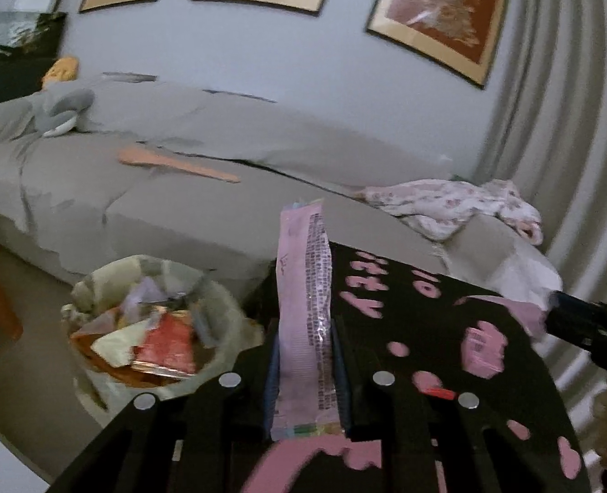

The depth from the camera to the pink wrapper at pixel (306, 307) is 110 mm.
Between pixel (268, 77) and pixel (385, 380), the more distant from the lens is pixel (268, 77).
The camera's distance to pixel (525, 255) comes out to 595 mm.
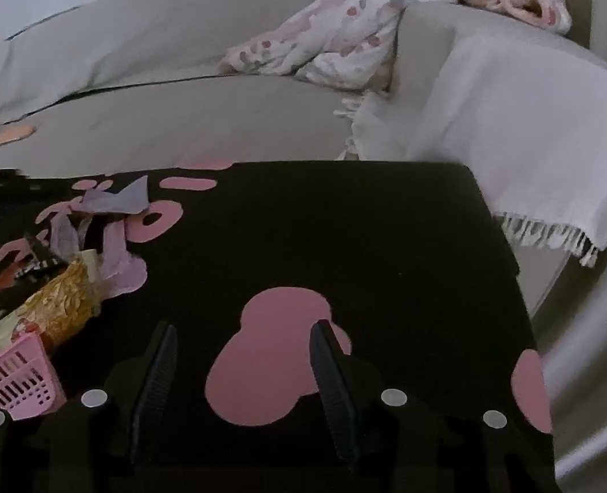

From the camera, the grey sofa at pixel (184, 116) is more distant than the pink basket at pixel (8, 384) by 426 mm.
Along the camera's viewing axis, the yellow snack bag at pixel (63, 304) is 173 mm out.
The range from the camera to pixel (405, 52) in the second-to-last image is 1070 mm.
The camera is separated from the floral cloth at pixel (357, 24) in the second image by 539 mm.
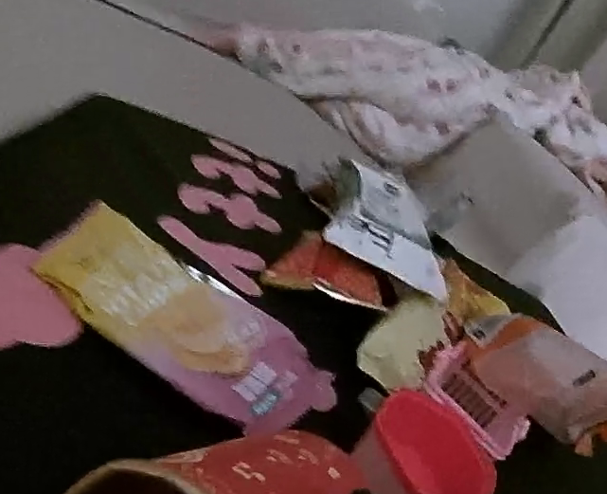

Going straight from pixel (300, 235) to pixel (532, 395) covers 199 mm.
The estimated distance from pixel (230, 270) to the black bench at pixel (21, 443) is 178 mm.
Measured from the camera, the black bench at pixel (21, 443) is 171 mm away.
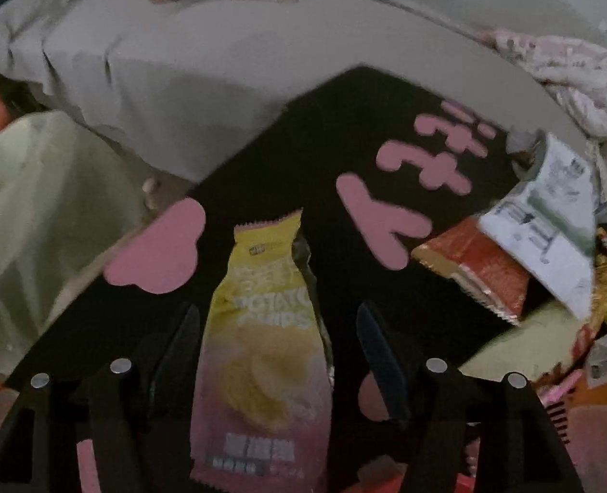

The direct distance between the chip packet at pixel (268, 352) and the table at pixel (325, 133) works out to 170 mm.
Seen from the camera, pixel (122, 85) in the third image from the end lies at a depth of 810 mm.
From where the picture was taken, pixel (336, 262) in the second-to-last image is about 356 mm away.
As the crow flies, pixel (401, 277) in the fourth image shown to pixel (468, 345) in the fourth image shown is 57 mm.
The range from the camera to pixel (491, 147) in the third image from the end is 310 mm.
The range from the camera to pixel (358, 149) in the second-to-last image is 942 mm.
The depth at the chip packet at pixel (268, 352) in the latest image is 122 mm.
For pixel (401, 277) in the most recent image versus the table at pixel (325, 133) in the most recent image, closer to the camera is pixel (401, 277) in the most recent image.
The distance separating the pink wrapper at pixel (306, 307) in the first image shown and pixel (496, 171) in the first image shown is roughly 1435 mm.
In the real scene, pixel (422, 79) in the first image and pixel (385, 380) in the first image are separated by 1486 mm, point to point.
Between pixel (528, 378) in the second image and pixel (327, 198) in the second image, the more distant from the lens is pixel (327, 198) in the second image.
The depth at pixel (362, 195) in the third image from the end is 283 mm.
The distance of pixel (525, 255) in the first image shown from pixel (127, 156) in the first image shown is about 1287 mm.
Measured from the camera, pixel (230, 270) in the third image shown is 334 mm away.
